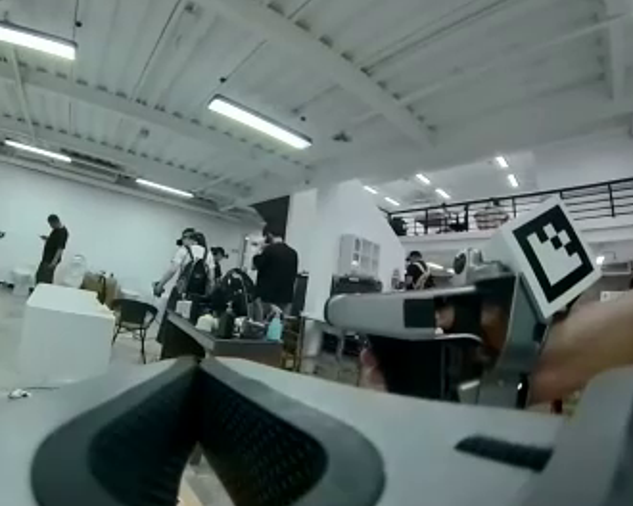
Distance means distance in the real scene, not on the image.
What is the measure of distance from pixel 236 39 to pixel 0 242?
5.138m

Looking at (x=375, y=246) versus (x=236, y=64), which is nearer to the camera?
(x=236, y=64)

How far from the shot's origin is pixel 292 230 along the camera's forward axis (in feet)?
15.885

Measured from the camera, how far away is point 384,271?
621.6 centimetres

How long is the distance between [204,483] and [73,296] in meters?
2.310

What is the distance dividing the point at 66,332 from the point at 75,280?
3.204 metres

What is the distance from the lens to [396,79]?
2420 millimetres

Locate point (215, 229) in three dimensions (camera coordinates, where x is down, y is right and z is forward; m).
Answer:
(-0.443, -1.868, 5.248)

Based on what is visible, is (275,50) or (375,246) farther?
(375,246)

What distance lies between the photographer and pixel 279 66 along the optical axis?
2232 mm

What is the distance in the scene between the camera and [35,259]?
11.188 feet

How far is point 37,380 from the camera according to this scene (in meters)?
1.389

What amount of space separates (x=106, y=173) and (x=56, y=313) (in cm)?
341.2

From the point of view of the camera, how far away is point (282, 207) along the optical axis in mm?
5196

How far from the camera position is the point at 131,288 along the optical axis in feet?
14.656

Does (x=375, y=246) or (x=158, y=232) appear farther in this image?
(x=375, y=246)

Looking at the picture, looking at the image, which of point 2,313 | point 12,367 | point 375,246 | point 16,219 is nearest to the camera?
point 12,367

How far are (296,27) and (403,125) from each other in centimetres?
146.0

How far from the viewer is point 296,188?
15.306 feet

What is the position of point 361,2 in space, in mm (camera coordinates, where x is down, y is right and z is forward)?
(-1602, 439, 1613)

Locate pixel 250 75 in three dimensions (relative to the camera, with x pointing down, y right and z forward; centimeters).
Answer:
(-162.3, -50.2, 233.1)

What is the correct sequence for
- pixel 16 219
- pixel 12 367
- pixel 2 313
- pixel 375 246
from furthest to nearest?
pixel 375 246, pixel 16 219, pixel 2 313, pixel 12 367

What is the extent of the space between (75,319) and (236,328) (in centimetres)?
136.3
